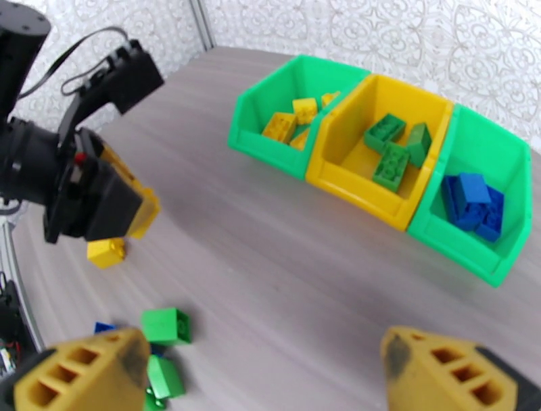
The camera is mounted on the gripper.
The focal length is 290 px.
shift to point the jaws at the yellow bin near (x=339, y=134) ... Right: 76mm, up: 19mm.
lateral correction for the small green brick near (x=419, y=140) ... Right.
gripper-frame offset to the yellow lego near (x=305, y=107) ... Right: 49mm, up: 36mm, forward: 340mm.
